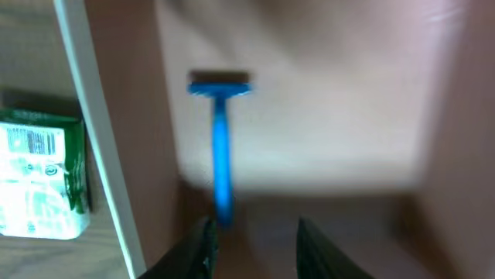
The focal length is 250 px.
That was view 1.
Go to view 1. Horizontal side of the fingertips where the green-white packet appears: left
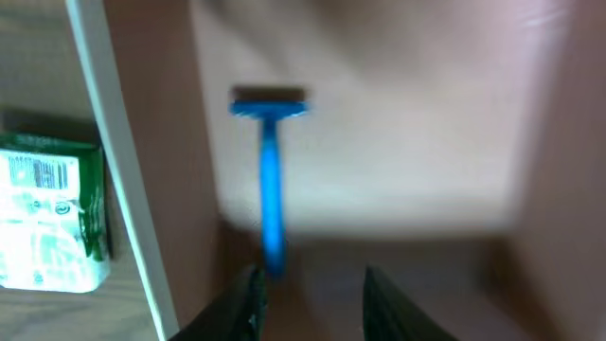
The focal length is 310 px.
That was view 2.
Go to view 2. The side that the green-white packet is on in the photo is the left.
